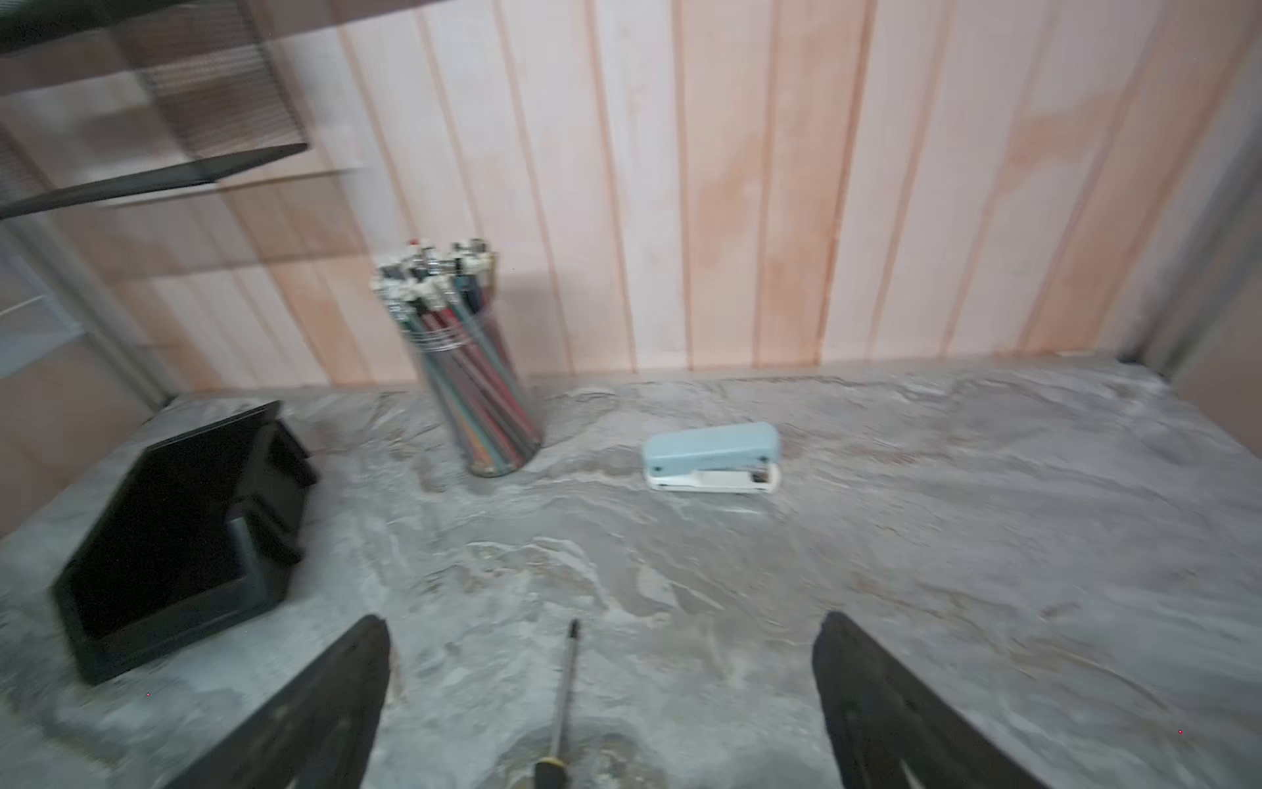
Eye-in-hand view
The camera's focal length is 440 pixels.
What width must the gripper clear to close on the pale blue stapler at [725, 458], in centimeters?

5.1 cm, roughly.

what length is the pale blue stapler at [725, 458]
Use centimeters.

It's 10.2 cm long.

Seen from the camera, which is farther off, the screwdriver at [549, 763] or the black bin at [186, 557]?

The black bin is the farther one.

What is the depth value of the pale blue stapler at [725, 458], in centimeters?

About 33.5 cm from the camera.

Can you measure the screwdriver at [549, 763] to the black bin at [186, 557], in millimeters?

Around 388 mm, point to point.

